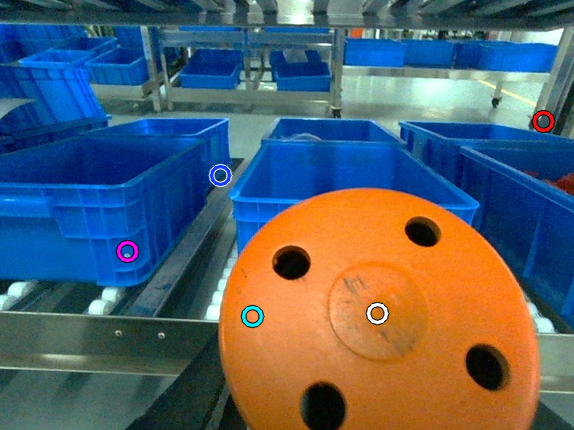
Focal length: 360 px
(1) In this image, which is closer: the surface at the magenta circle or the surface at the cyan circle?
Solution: the surface at the cyan circle
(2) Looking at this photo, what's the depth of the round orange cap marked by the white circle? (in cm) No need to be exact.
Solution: 7 centimeters
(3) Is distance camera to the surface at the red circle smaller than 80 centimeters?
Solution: no
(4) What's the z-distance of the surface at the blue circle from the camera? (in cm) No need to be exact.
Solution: 115 centimeters
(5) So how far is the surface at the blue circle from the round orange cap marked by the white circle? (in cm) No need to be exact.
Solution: 112 centimeters
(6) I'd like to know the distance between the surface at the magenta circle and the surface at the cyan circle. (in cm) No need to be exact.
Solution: 52 centimeters
